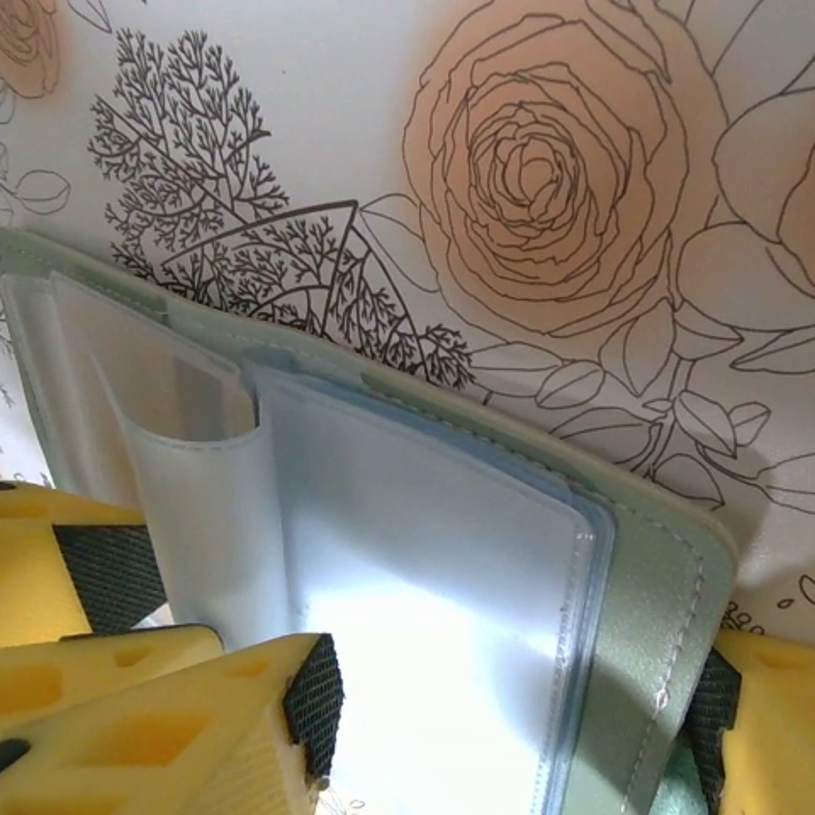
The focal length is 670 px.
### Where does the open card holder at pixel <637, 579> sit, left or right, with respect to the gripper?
right

